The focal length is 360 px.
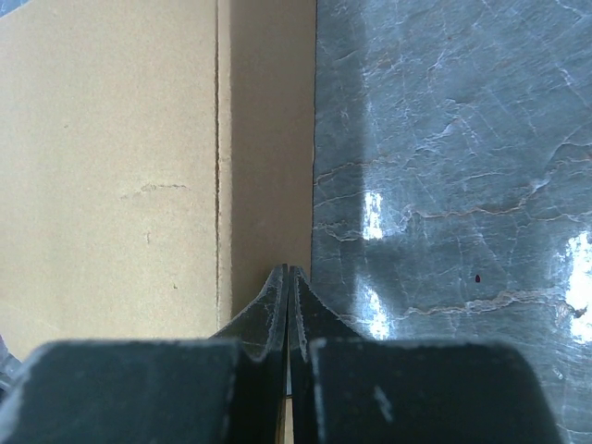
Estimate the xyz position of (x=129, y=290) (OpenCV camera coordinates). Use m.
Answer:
(-0.074, 0.031, 0.163)

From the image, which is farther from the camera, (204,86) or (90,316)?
(90,316)

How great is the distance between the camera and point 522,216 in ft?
0.428

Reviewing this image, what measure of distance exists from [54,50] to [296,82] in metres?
0.130

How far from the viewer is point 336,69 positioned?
0.165 meters

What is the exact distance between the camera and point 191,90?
130mm

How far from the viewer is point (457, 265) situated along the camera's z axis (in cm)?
14.4

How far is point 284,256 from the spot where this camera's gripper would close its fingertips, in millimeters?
9

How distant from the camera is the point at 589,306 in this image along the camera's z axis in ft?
0.400

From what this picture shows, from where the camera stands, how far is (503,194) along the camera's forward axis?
13.3 cm

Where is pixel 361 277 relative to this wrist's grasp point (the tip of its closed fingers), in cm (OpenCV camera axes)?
(3.3, 0.5, 1.8)

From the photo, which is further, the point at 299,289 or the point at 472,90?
the point at 472,90

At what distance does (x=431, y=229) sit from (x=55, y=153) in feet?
0.641

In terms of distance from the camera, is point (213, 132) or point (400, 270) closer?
point (213, 132)

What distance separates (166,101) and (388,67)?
3.61 inches

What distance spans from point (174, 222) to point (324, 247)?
7.2 centimetres

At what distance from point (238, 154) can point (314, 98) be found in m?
0.064

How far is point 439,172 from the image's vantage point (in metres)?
0.145

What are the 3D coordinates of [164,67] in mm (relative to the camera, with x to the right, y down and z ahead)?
(-50, -59, 138)

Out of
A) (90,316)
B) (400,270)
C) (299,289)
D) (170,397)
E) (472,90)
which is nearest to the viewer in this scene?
(170,397)

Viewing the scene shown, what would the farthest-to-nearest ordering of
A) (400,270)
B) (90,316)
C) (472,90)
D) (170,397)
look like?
1. (90,316)
2. (400,270)
3. (472,90)
4. (170,397)

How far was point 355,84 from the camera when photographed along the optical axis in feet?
0.528

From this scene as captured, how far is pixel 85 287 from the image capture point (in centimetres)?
18.7

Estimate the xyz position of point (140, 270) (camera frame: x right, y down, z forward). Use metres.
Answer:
(-0.067, 0.021, 0.157)

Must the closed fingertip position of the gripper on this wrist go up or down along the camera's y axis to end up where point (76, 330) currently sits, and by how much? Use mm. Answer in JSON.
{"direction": "down", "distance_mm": 39}

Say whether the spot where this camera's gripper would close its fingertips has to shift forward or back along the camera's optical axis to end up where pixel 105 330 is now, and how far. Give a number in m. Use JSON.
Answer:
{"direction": "forward", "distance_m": 0.032}

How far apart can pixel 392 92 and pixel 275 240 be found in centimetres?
8.0
